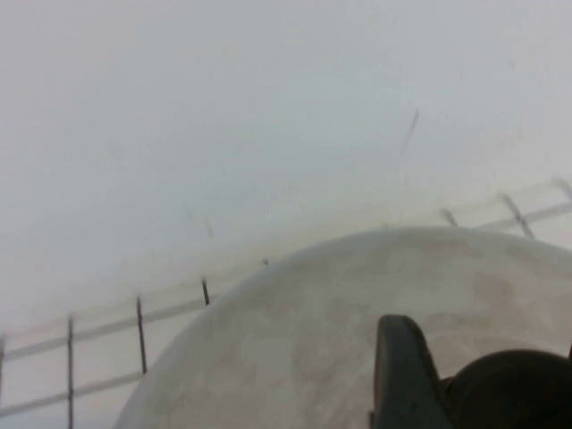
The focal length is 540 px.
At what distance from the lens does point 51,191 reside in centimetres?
32.6

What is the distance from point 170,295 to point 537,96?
0.294 meters

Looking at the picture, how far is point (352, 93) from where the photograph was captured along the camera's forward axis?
32.6 centimetres

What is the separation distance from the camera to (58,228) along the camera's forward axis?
0.346 meters

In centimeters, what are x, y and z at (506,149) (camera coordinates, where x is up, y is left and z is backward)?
(5.1, -15.8, -38.6)

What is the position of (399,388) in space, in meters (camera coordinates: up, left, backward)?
(-0.025, -0.018, -0.083)

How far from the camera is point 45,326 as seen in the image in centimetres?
40.5

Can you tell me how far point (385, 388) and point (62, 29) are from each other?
0.819 feet

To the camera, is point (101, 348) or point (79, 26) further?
point (101, 348)

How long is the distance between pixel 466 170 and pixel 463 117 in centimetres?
4.8

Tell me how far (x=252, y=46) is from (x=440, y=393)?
0.245 m

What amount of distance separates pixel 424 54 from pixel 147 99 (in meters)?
0.162

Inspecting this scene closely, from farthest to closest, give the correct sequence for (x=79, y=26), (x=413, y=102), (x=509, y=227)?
(x=509, y=227)
(x=413, y=102)
(x=79, y=26)

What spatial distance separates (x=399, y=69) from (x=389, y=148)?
2.28 inches

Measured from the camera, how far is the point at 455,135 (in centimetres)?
36.6

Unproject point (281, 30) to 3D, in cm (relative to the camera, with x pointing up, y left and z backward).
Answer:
(10.2, 0.1, -28.9)

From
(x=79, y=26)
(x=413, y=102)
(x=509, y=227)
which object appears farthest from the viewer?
(x=509, y=227)

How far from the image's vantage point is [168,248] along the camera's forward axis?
0.379 m

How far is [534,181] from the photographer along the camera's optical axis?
41.8cm

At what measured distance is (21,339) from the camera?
40.8cm

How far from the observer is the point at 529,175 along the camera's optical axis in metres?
0.412

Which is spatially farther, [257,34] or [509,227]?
[509,227]

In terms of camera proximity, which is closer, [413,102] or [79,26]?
[79,26]
